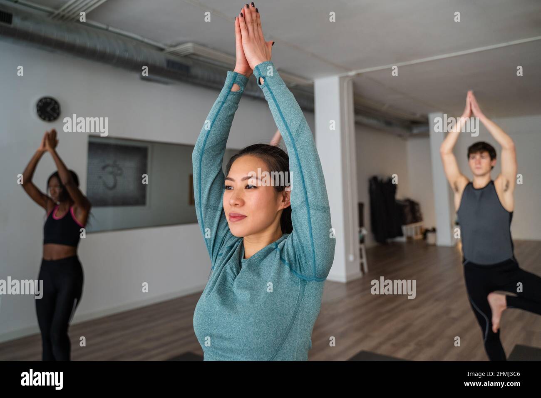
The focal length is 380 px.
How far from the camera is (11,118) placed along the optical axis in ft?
11.1

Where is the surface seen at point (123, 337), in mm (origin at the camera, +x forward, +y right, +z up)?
(3381, -1292, -1215)

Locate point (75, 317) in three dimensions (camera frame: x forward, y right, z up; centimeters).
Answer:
(376, -191, -116)

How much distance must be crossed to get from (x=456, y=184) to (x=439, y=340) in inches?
54.7

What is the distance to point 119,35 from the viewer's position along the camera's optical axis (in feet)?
11.7

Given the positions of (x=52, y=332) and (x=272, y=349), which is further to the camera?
(x=52, y=332)

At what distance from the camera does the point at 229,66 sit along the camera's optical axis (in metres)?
4.47

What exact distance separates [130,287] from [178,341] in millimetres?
1240

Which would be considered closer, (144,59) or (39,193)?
(39,193)

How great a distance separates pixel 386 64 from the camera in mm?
4566

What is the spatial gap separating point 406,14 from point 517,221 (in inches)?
78.9

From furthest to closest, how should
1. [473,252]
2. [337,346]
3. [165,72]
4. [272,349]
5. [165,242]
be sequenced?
1. [165,242]
2. [165,72]
3. [337,346]
4. [473,252]
5. [272,349]

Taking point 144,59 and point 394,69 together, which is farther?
point 394,69

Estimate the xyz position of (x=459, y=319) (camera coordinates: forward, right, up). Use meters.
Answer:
(3.59, 1.77, -1.13)

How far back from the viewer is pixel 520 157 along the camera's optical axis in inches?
97.3

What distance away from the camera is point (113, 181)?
4.18 metres

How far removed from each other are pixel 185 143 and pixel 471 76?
3.71 metres

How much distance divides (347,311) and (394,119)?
5050mm

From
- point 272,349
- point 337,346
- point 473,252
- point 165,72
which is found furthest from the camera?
point 165,72

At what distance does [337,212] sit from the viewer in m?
5.21

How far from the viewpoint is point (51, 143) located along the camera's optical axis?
216 cm

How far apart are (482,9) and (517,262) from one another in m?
2.21

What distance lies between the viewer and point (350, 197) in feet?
17.6
